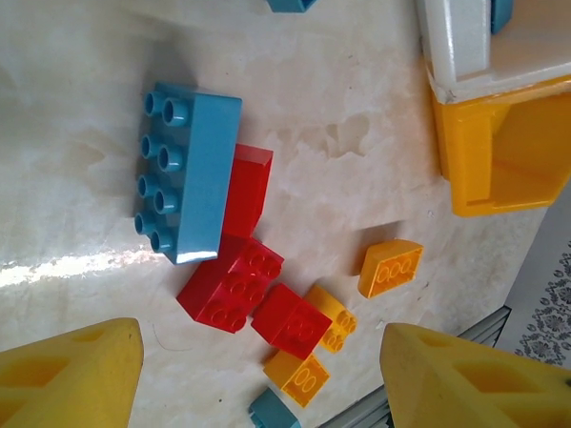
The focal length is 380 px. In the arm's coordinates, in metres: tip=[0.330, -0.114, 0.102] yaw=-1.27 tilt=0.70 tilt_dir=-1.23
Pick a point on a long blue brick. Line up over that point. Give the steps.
Long blue brick: pixel (191, 185)
Where the gripper would land: (150, 238)
Error right in the image ≈ 0.014 m
Error up in the image ≈ 0.021 m
Image right, in the arm's axes = (cos(yaw), sin(yaw)) = (cos(-1.27), sin(-1.27)) = (0.296, -0.955)
Image up, in the arm's axes = (-sin(yaw), cos(yaw)) = (0.955, 0.296)
Move = error right · image right + error up · image up = 0.014 · (0.296, -0.955) + 0.021 · (0.955, 0.296) = (0.024, -0.007) m
Goal = tip + move = (0.330, -0.114) + (0.024, -0.007) = (0.354, -0.121) m
Distance to move = √(0.024² + (-0.007)²) = 0.025 m
Lined up to begin with (within 0.02 m)? 0.025 ≥ 0.02, so no
